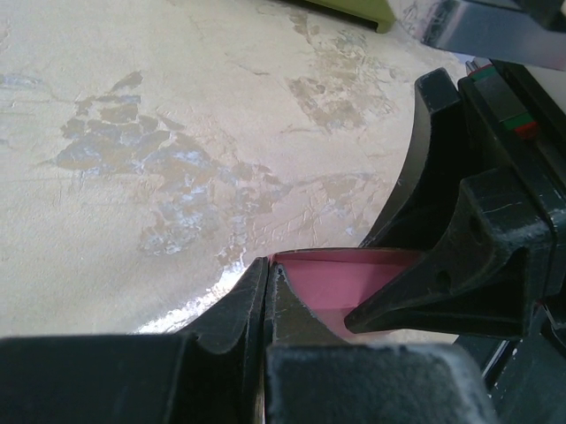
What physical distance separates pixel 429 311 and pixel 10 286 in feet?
0.71

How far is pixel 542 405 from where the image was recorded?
0.898ft

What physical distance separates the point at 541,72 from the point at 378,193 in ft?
0.79

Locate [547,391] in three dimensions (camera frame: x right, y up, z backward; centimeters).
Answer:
(21.5, -14.7, -28.3)

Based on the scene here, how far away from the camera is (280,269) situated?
0.435 feet

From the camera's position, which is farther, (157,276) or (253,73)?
(253,73)

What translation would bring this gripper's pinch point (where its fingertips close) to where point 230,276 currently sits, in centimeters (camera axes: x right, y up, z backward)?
(-3.2, -1.7, -8.8)

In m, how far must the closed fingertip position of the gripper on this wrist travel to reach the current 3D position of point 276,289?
0.04

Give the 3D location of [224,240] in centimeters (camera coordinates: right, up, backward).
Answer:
(-4.6, -1.9, -24.8)

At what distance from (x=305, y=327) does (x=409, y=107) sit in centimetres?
42.3

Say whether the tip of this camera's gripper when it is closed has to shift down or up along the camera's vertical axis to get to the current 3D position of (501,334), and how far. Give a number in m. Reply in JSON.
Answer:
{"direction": "down", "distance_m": 0.026}

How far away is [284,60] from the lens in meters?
0.39

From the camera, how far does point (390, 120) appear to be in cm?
40.7

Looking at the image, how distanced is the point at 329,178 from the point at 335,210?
0.112 ft

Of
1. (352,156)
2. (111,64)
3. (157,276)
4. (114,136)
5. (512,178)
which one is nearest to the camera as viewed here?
(512,178)

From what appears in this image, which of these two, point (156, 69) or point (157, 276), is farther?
point (156, 69)

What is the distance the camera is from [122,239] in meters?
0.22

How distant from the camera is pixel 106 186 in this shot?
0.23 m

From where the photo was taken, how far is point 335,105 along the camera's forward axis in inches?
15.03

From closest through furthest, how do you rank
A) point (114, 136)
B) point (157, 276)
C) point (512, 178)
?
point (512, 178), point (157, 276), point (114, 136)

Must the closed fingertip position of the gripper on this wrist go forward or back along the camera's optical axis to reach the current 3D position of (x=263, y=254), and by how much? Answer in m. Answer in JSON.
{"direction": "forward", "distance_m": 0.105}

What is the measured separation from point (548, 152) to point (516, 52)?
0.136 feet

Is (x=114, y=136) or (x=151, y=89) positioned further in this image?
(x=151, y=89)

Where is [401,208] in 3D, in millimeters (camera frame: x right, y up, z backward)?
(48, 3, -146)

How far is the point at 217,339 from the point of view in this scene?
0.234 ft

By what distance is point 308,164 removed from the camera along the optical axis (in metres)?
0.32

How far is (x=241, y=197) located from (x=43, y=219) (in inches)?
5.15
